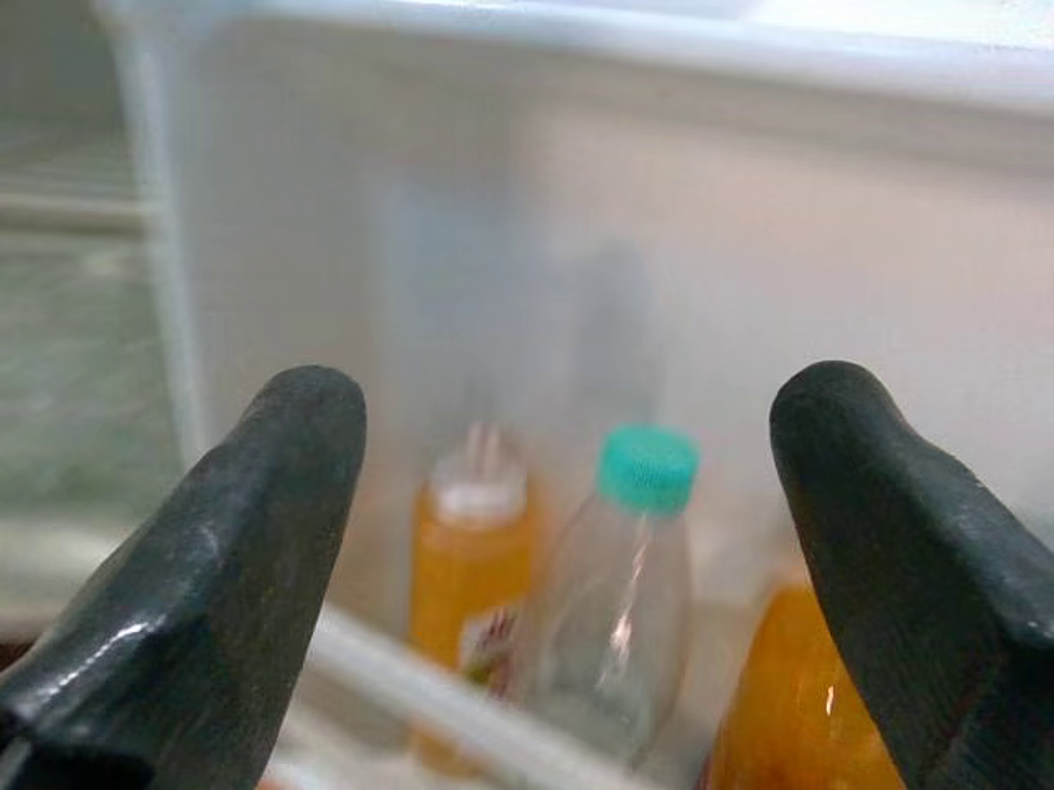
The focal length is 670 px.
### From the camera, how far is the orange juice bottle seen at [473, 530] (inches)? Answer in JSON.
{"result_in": 9.1}

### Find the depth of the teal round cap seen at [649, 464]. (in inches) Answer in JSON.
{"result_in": 7.4}

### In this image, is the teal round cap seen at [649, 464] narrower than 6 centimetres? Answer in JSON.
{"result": true}

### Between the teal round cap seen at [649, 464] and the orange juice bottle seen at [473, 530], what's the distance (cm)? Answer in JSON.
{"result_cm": 7.3}

